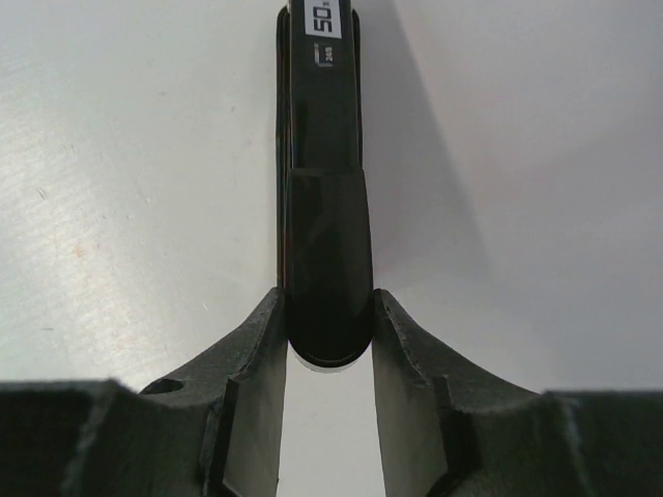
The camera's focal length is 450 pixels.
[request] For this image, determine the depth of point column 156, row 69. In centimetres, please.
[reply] approximately 20.4cm
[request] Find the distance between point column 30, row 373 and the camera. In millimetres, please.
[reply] approximately 216mm
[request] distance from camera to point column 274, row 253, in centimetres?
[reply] approximately 21.4cm
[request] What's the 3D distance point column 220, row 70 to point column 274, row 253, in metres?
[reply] approximately 0.088m
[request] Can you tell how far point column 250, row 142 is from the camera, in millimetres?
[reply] approximately 209mm
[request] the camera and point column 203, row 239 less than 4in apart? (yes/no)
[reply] no
